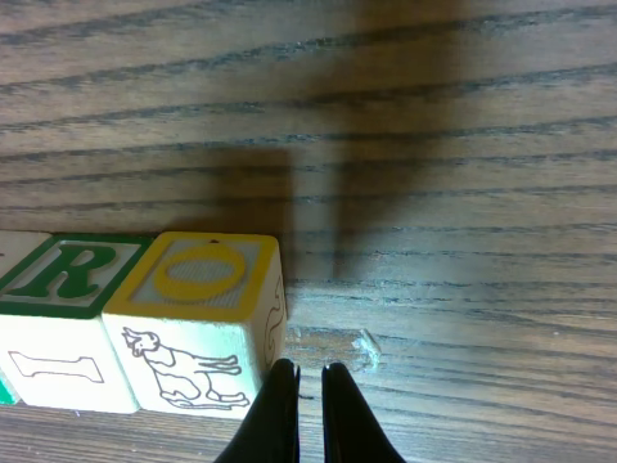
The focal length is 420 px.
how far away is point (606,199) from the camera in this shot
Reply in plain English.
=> The depth at point (606,199) is 8.5 centimeters.
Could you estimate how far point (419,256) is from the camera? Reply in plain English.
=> From where the picture was taken, point (419,256) is about 9.9 centimeters away.
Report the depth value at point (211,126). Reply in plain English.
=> From the viewpoint of this photo, point (211,126) is 8.9 centimeters away.
